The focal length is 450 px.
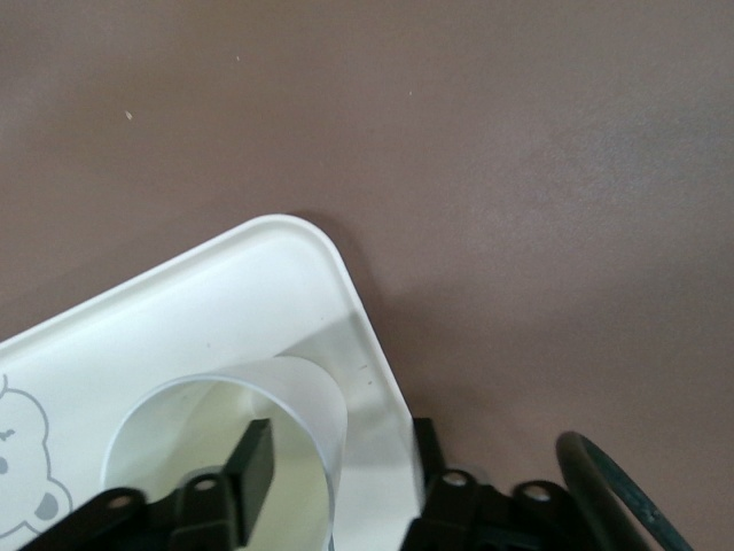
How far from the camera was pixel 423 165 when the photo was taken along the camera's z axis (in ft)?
0.69

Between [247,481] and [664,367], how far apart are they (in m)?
0.18

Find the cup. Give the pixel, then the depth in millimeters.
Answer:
(298, 389), 163 millimeters

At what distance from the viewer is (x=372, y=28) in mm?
211

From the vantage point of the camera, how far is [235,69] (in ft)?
0.72

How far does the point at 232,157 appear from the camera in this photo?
22.1cm

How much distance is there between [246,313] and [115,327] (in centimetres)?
7.2

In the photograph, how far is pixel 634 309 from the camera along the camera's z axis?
0.20m

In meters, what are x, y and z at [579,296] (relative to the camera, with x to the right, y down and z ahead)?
(0.096, 0.009, 0.203)

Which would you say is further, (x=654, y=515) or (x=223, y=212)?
(x=223, y=212)

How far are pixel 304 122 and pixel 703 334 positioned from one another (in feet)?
0.68

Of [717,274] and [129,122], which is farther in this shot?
[129,122]

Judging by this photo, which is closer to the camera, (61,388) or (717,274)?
(717,274)

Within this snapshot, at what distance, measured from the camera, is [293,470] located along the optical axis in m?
0.20

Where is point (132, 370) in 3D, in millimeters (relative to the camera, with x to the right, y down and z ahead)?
(-123, 48, 228)

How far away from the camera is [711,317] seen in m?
0.20

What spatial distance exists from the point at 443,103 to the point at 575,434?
152mm

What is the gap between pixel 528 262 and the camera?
0.20 m
